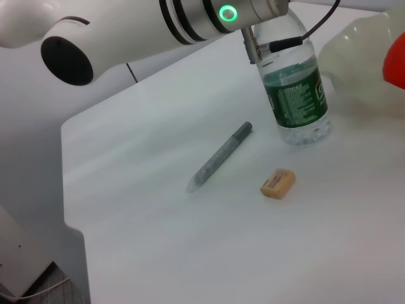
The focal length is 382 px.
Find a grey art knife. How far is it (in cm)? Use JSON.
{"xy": [219, 156], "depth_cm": 47.3}
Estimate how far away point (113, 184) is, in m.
0.539
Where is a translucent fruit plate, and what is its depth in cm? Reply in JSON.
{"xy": [358, 60], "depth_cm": 50.0}
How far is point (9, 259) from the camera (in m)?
1.480
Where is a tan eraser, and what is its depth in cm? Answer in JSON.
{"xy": [277, 184], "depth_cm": 38.8}
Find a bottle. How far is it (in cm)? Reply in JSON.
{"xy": [295, 94], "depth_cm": 40.1}
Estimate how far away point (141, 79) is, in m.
0.883
